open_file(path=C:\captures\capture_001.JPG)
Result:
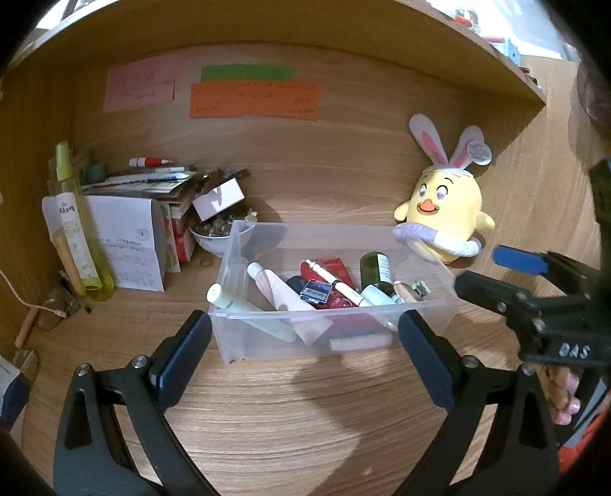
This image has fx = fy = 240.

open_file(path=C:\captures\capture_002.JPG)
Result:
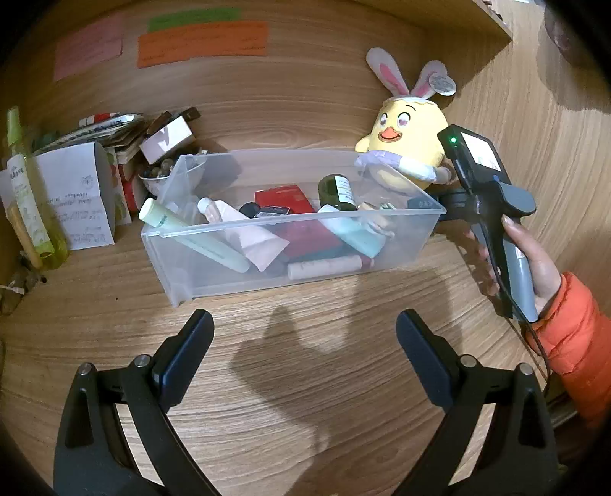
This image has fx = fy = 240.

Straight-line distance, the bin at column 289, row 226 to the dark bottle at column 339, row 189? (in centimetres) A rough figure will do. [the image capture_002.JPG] Around 12 centimetres, point to point.
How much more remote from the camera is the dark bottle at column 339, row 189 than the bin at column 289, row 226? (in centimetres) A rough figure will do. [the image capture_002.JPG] 10 centimetres more distance.
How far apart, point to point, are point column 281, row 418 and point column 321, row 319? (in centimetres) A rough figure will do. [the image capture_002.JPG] About 9 centimetres.
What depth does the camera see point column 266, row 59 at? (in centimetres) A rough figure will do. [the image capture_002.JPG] Somewhere near 28 centimetres.
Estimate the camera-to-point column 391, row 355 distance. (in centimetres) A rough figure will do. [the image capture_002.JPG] It's roughly 16 centimetres from the lens.
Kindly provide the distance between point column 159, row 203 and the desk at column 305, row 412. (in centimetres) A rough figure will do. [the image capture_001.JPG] It's about 29 centimetres.
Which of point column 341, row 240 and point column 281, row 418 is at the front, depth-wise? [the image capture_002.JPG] It's point column 281, row 418.
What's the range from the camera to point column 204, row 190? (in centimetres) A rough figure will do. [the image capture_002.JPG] 28 centimetres from the camera.
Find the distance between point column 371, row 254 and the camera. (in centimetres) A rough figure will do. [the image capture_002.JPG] Looks like 21 centimetres.
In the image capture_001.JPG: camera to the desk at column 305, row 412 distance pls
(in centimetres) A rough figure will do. 17 centimetres.
